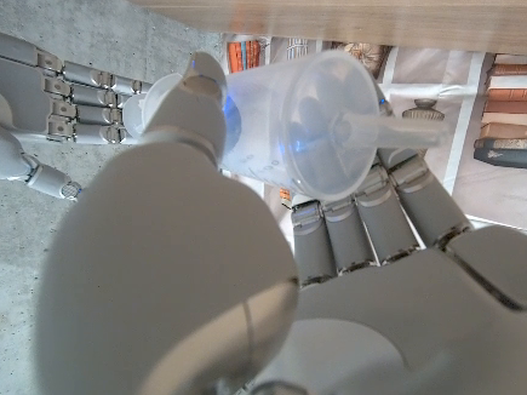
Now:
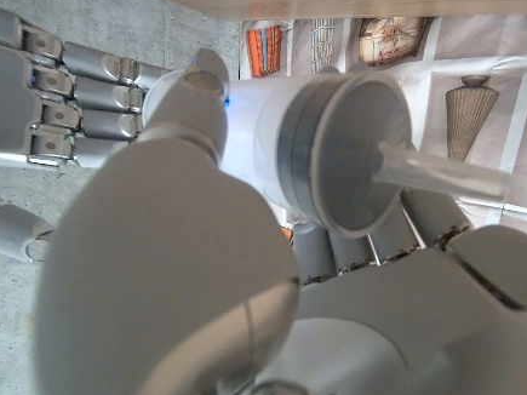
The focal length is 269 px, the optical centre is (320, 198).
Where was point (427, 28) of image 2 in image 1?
[386, 55]
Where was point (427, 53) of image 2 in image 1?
[386, 77]
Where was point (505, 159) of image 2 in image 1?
[449, 171]
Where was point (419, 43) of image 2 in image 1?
[380, 67]
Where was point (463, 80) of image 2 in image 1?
[416, 102]
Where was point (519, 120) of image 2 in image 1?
[459, 139]
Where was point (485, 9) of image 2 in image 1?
[432, 44]
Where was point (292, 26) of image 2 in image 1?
[270, 41]
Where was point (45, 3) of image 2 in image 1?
[28, 11]
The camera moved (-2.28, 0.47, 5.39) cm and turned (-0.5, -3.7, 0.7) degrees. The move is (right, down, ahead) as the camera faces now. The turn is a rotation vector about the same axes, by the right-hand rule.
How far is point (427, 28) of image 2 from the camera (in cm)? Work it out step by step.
In image 1: (386, 55)
Lens distortion: small, but non-square pixels can throw off triangulation
Depth ≈ 46.5 cm
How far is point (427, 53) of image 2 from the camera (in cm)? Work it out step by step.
In image 1: (386, 77)
Lens distortion: small, but non-square pixels can throw off triangulation
Depth ≈ 46.3 cm
